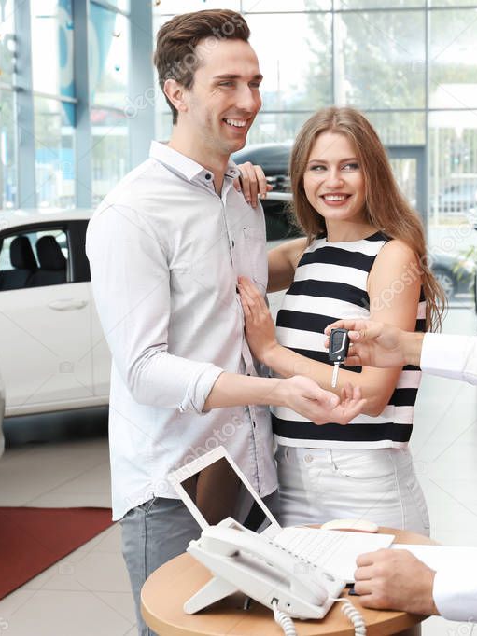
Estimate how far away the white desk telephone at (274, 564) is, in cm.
169.6
